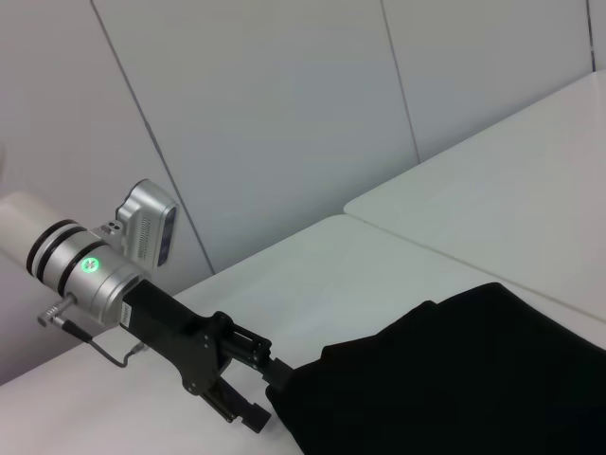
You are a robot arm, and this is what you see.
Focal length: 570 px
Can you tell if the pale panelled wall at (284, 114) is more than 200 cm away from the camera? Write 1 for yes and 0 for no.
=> 0
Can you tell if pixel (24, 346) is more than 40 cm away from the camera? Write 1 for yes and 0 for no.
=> 1
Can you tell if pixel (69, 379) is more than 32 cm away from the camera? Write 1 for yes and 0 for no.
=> 1
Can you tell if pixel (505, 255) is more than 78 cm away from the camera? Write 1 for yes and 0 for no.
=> 0
